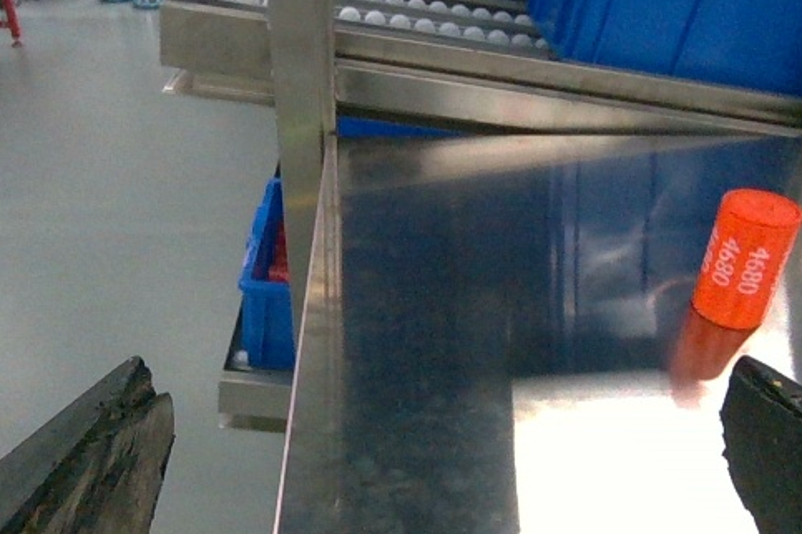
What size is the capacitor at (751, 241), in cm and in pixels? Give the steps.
Real size ~ 9.4 cm
Edges: (723, 326), (768, 191)
Size in pixels = sqrt((768 - 723)**2 + (326 - 191)**2) = 142 px
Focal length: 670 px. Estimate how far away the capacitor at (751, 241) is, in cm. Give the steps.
Distance from the camera = focal length * real size / size in pixels = 670 * 9.4 / 142 = 44.4 cm
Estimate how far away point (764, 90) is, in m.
0.808
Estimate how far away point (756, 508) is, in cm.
9.3
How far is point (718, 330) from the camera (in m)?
0.447
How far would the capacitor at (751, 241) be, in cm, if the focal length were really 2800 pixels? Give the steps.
Distance from the camera = focal length * real size / size in pixels = 2800 * 9.4 / 142 = 185.4 cm
